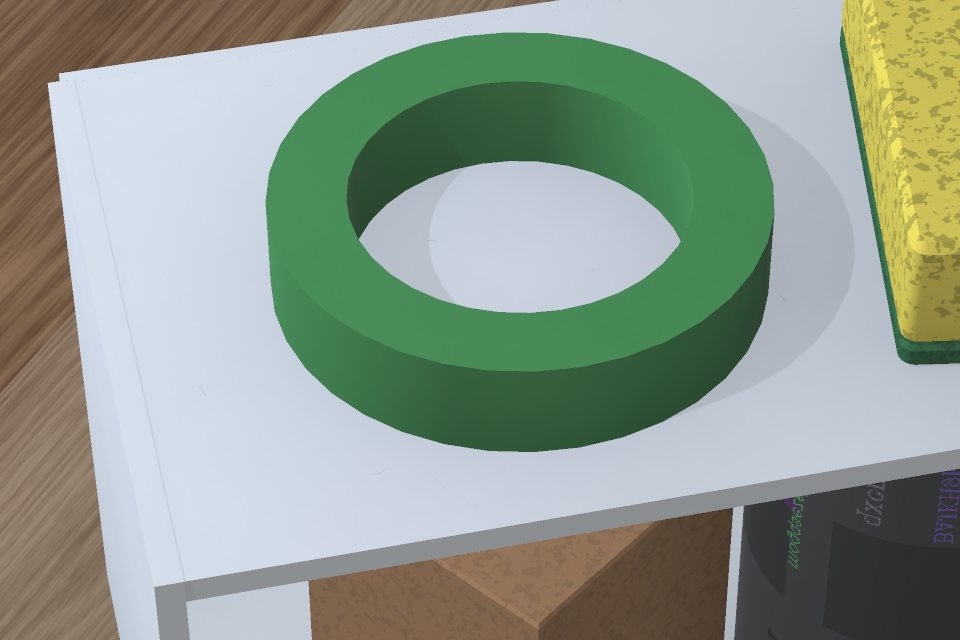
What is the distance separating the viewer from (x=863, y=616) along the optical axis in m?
0.814

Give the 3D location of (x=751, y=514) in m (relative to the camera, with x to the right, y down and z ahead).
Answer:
(0.067, 0.048, 0.835)

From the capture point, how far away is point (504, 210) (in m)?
0.771

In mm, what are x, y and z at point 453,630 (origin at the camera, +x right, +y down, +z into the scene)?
(-6, 74, 804)

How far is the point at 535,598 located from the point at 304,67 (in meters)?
0.139

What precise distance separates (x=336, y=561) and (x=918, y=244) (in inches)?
5.48

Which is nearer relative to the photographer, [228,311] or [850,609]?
[228,311]

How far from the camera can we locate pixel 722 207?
2.413 ft

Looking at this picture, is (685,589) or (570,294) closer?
(570,294)

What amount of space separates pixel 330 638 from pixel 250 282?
130mm

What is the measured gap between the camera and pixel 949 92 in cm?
74.6

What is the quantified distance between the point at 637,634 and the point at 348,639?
2.92 inches

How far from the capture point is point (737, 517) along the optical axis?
36.65 inches

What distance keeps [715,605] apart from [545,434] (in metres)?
0.152

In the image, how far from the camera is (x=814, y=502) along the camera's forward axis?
799 mm

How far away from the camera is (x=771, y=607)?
839mm

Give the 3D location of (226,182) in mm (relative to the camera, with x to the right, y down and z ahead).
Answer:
(-58, -32, 779)

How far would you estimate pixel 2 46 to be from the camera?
6.734 feet

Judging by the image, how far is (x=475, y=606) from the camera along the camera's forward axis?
791mm

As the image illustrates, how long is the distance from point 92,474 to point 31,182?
3.376 ft
